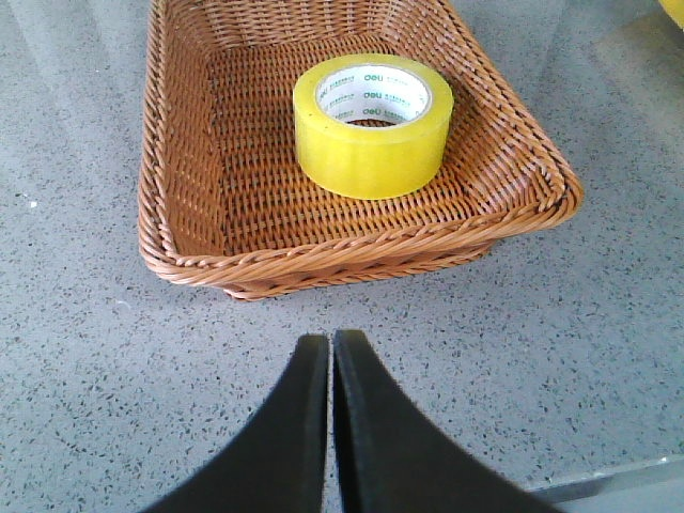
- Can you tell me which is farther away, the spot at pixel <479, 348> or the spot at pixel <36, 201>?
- the spot at pixel <36, 201>
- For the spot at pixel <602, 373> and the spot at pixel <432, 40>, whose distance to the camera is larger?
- the spot at pixel <432, 40>
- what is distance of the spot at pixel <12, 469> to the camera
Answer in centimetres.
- about 25.9 centimeters
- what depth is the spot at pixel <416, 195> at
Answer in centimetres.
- about 36.6 centimeters
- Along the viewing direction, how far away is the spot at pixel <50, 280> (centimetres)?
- about 33.2 centimeters
